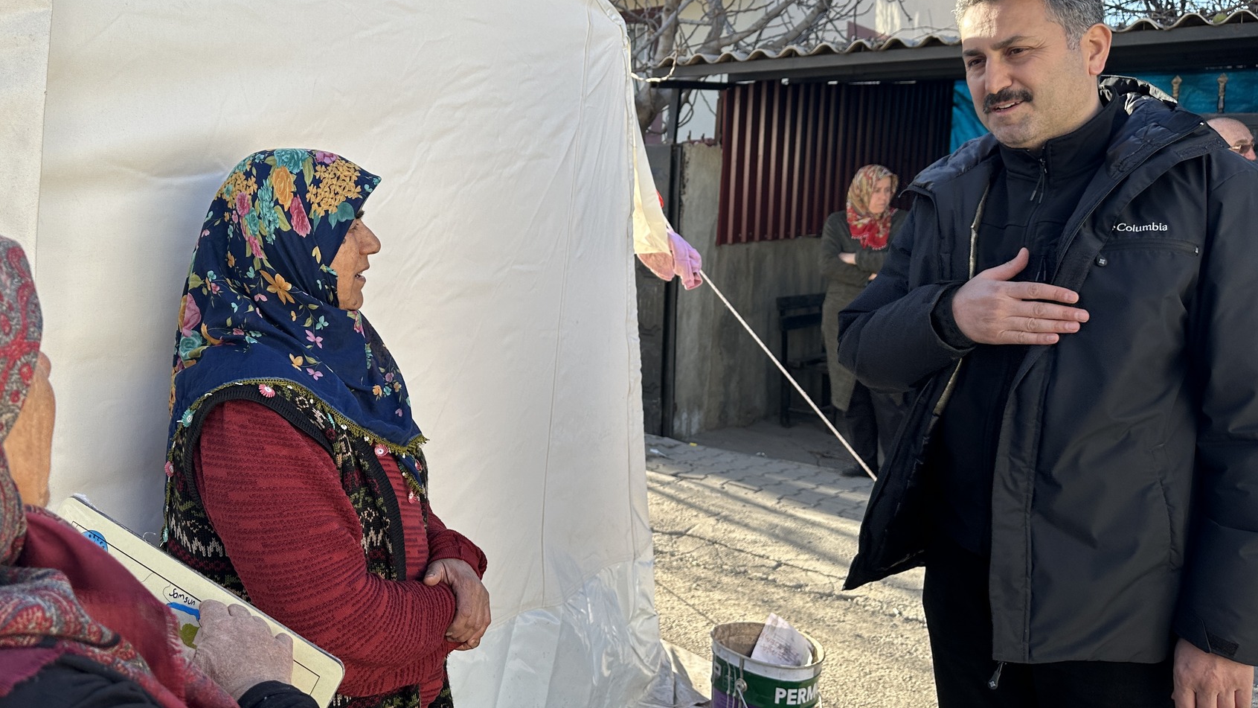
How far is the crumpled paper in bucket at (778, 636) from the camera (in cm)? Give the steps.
Edges: (750, 654), (813, 654)
Real size ≈ 18.3 cm
Size in the image = 813 - 750 = 63 px
Focal length ≈ 1080 px
Depth = focal length × real size / size in the image = 1080 × 18.3 / 63 = 313.7 cm
